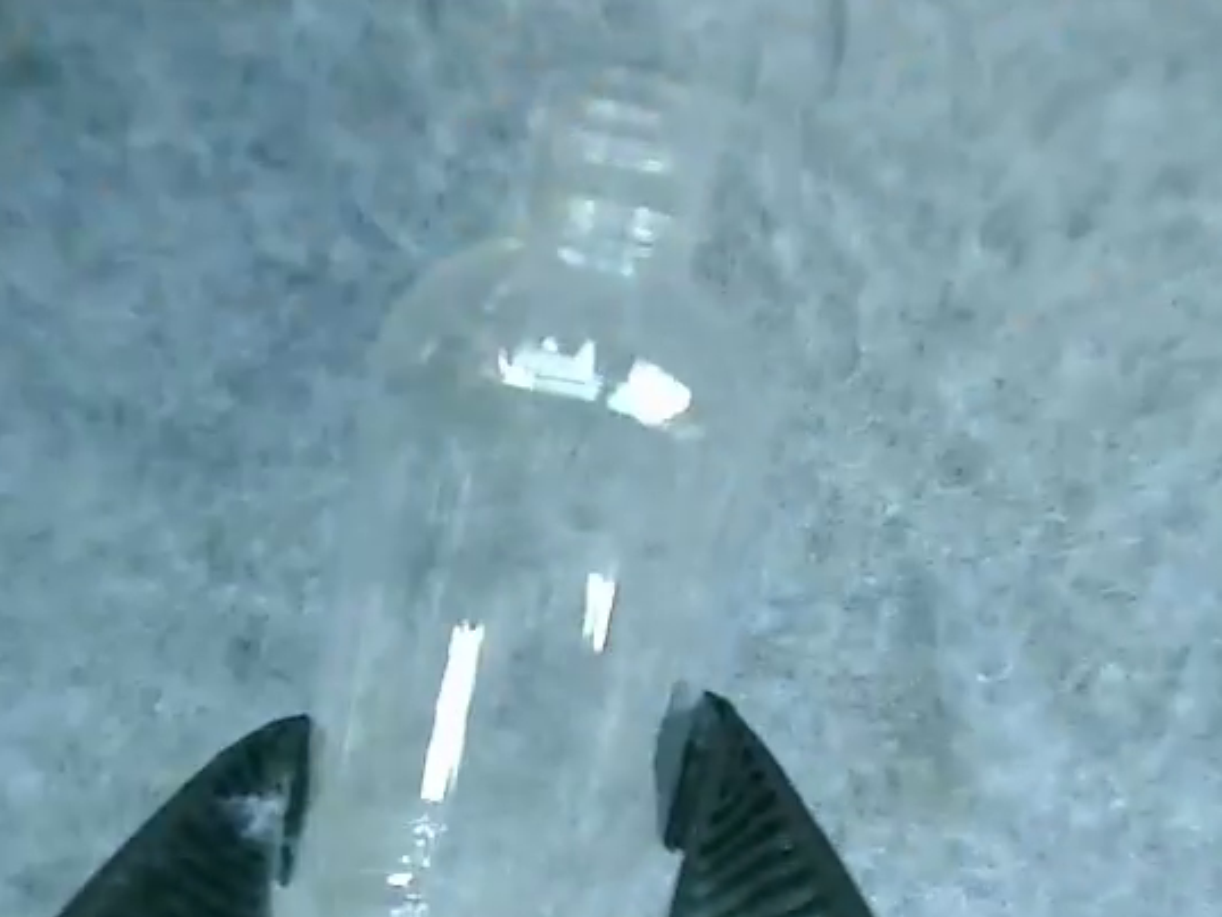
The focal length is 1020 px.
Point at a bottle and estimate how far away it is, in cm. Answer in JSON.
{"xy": [576, 415], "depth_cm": 14.8}
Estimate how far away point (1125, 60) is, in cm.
15.4
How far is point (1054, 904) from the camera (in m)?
0.189
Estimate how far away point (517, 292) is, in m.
0.149
